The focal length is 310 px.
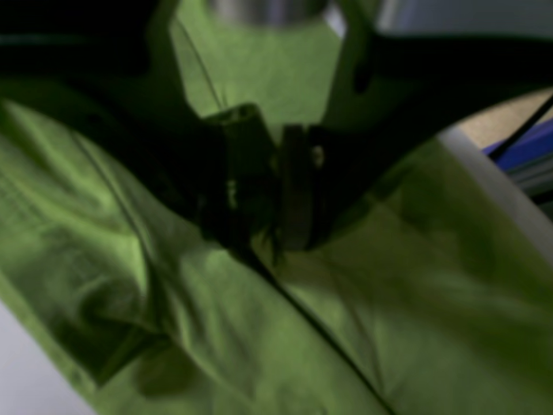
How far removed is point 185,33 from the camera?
152 mm

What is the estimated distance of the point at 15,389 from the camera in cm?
10.1

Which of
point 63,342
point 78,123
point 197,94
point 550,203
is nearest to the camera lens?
point 78,123

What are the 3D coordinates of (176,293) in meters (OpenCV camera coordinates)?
(-0.037, 0.032, 0.113)

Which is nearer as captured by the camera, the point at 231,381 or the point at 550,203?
the point at 231,381

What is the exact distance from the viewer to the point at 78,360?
0.10 meters

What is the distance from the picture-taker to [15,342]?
0.10 meters

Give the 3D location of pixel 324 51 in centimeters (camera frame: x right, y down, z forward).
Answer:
(2.4, -7.9, 16.0)

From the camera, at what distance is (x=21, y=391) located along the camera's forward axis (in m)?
0.10

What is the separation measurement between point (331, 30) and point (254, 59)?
0.04 metres

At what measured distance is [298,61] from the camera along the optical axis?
15.6 cm

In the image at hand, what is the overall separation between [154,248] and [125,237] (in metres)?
0.01

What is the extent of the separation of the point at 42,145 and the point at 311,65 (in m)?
0.13

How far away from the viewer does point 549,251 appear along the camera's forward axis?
15.3 cm

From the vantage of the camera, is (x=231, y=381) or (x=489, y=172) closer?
(x=231, y=381)

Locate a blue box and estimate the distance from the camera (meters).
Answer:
(544, 135), 0.277 meters

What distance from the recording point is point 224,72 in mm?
150
